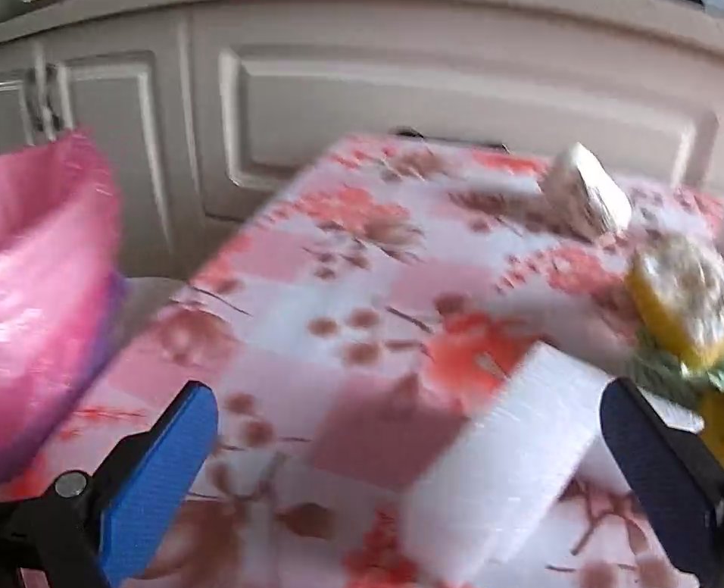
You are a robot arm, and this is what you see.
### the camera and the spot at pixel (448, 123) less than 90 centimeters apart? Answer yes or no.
Yes

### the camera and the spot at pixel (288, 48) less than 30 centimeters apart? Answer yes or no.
No

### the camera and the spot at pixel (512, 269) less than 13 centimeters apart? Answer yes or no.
No

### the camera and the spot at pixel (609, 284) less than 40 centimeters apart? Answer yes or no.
Yes

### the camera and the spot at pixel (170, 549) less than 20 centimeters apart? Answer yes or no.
Yes

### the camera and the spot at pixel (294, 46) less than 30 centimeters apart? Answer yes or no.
No

